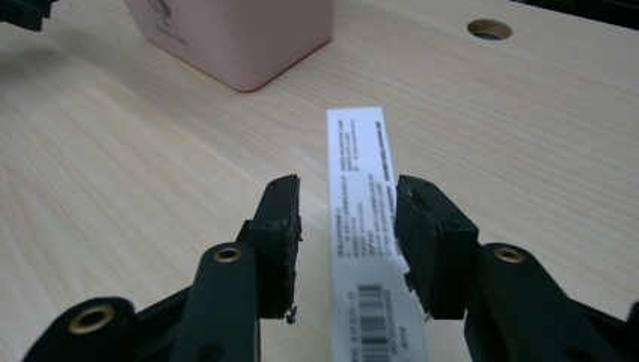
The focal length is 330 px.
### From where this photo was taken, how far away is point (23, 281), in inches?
about 8.5 inches

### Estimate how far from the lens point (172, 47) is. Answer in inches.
about 14.0 inches

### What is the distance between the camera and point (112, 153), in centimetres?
about 28.5 centimetres

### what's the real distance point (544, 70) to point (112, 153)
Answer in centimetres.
about 42.1 centimetres

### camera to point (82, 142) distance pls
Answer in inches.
about 11.6 inches

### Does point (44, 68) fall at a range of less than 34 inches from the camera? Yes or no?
yes

